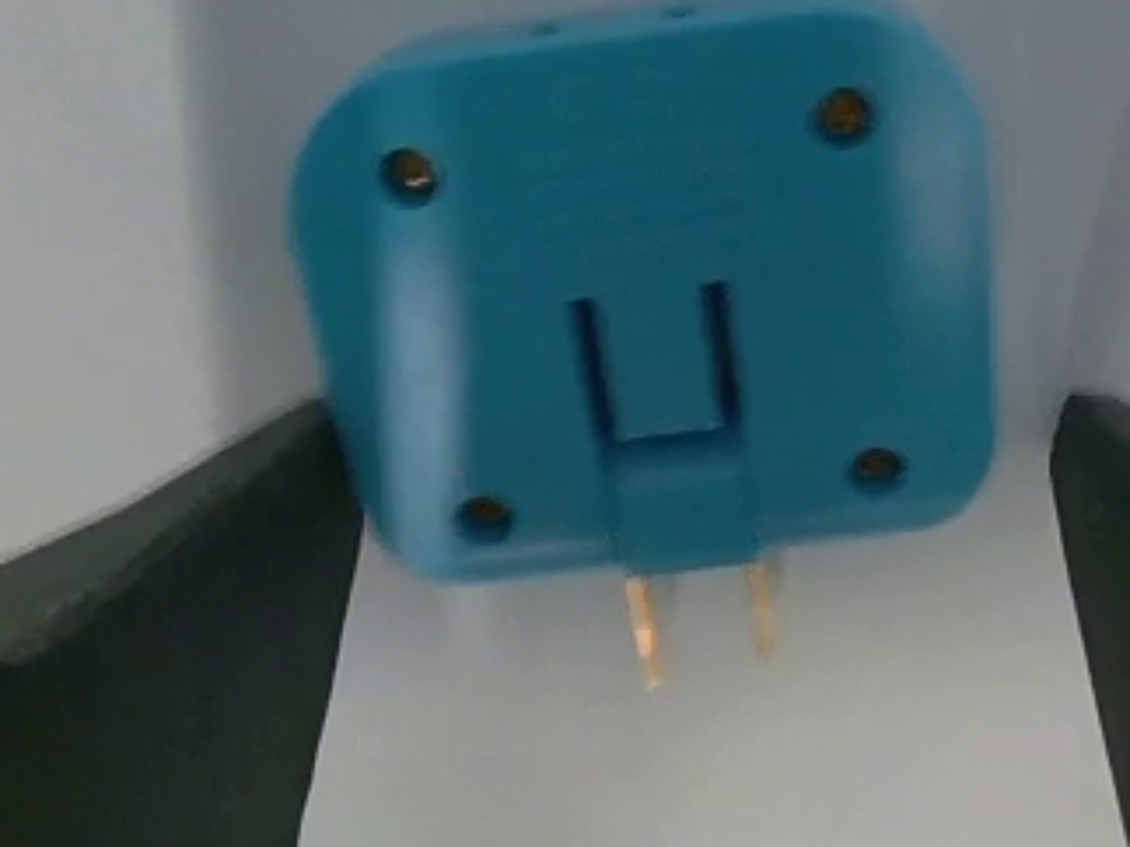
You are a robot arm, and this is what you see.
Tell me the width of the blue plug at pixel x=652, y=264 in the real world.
7.2 centimeters
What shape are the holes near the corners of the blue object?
Round
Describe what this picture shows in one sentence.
A blue plug adapter with two metal prongs sits between the dark fingers of a gripper, against a pale grey and white background.
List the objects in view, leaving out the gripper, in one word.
plug
